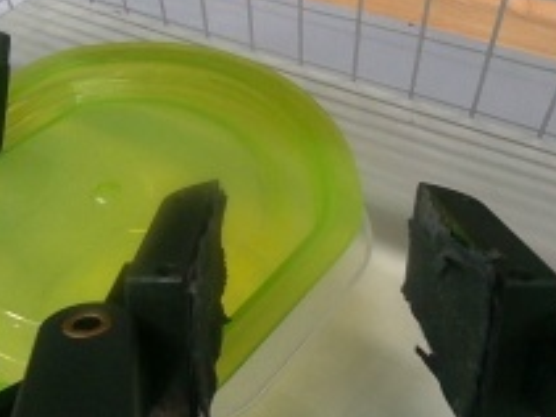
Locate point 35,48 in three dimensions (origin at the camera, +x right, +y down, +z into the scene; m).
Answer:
(-0.115, -0.076, 0.266)

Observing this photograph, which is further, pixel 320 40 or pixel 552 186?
pixel 320 40

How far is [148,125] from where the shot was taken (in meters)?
0.138

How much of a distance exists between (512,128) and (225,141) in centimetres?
13.3

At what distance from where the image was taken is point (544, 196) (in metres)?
0.194

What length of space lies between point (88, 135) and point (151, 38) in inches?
5.65

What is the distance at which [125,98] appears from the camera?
0.141 metres

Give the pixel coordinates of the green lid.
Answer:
[83, 207]

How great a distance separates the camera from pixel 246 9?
11.54 inches

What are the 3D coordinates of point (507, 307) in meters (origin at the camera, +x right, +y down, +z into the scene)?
(0.029, 0.012, 0.073)

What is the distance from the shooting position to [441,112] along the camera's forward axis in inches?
8.86

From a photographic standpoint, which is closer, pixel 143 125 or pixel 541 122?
pixel 143 125

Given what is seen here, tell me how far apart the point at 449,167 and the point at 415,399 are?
0.088 meters

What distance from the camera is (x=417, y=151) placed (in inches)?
8.29

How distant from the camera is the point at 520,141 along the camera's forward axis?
0.213 m

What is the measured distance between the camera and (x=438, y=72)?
0.841 ft

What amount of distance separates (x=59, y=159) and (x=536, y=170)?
0.517 ft
